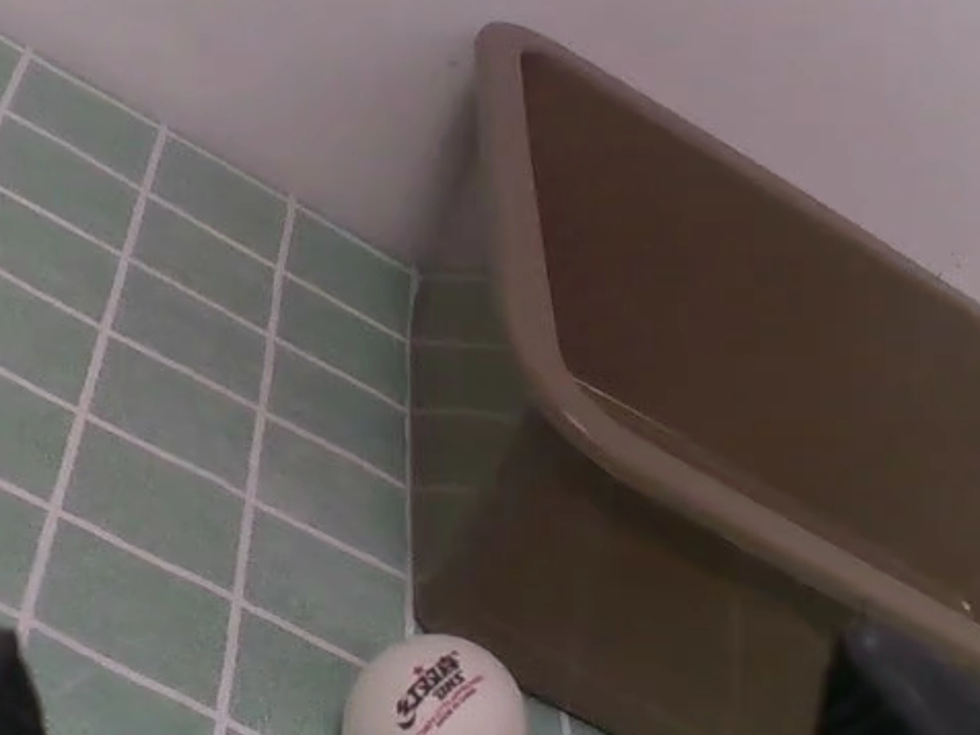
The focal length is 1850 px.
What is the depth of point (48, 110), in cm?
55.3
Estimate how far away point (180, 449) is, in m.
0.460
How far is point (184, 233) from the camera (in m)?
0.546
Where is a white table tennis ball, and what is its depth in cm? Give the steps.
Pixel: (433, 707)
Endpoints: (342, 729), (526, 729)
Apparent size = 526 - 342 = 184 px
Physical size: about 3.8 cm
Depth = focal length * physical size / apparent size = 1850 * 3.8 / 184 = 38.2 cm
